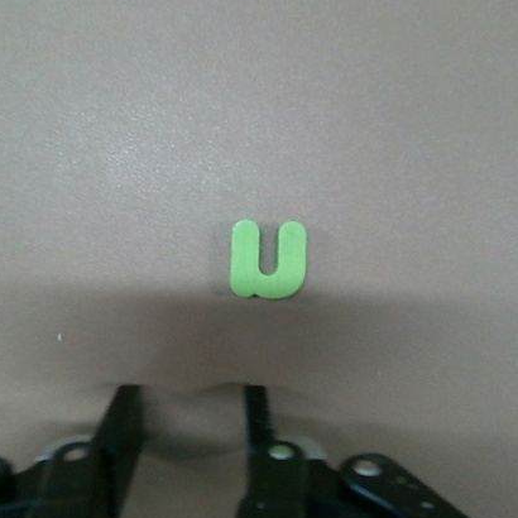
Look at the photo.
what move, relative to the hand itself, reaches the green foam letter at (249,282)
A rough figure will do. Right: 2 centimeters / up: 5 centimeters / back: 1 centimeter
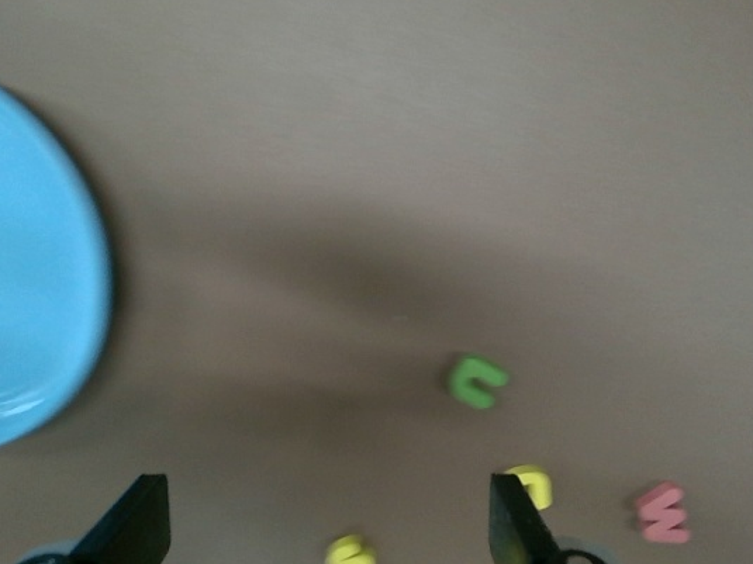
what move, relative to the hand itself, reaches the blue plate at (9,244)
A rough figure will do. Left: 17 centimeters / up: 7 centimeters / forward: 11 centimeters
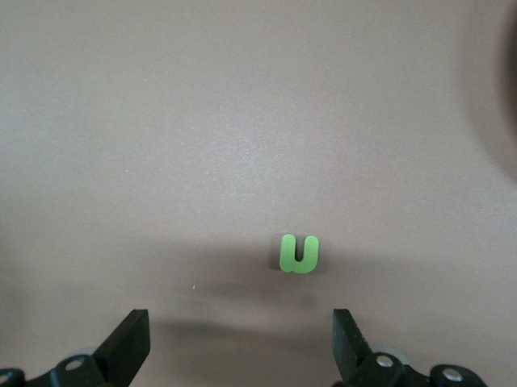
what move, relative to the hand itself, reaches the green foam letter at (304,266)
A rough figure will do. Right: 4 centimeters / up: 2 centimeters / forward: 3 centimeters
